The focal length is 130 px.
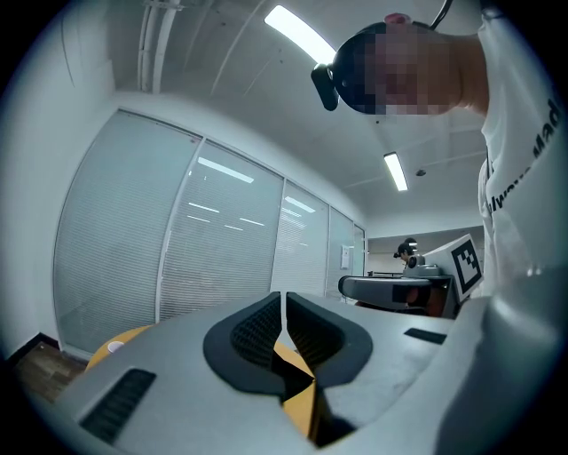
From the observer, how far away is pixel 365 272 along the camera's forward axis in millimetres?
3446

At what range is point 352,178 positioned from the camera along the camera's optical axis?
3.40m

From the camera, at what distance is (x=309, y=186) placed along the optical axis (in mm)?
2195

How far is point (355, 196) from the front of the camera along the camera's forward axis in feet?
11.70

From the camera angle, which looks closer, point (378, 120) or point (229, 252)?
point (229, 252)

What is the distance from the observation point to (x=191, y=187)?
1.07 metres

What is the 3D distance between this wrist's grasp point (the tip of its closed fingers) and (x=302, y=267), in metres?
1.82

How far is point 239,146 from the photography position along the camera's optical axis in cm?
141.7

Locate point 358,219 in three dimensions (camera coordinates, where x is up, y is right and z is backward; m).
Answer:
(0.251, 2.125, -3.498)

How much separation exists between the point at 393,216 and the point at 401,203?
485mm

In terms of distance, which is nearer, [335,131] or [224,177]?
[224,177]

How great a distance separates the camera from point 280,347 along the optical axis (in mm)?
659

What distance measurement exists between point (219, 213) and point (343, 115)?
97.23 inches

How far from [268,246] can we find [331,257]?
137.6cm

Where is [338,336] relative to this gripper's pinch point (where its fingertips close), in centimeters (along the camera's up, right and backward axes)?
(0.0, 1.9, 5.8)

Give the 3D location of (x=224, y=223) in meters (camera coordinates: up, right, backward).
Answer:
(0.043, -0.583, -1.241)

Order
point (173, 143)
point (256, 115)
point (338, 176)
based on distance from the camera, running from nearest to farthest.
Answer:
point (173, 143) < point (256, 115) < point (338, 176)

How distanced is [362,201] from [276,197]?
3430mm

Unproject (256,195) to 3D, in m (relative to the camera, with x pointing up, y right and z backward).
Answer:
(0.380, -0.322, -1.506)

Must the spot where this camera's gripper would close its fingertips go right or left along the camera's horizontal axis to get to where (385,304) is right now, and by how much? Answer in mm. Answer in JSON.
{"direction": "right", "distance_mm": 97}

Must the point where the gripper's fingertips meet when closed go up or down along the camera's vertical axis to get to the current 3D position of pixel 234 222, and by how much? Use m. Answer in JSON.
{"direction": "up", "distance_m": 0.107}

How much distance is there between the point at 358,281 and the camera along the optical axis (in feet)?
0.42

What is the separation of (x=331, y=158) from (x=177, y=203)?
2.95 meters

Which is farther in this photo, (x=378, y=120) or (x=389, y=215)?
(x=389, y=215)

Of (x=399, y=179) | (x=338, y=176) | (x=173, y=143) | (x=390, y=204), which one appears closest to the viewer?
(x=173, y=143)

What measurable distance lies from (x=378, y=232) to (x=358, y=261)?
123.6cm

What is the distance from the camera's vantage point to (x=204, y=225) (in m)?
1.12
